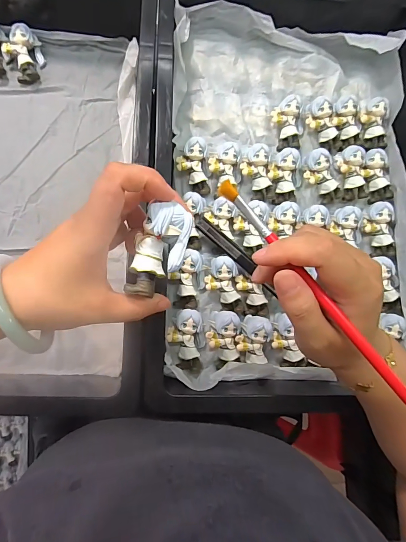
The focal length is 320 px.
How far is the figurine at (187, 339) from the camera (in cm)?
33.8
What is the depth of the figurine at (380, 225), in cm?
37.7
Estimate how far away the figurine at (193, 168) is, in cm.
36.2
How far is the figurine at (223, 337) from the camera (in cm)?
34.0
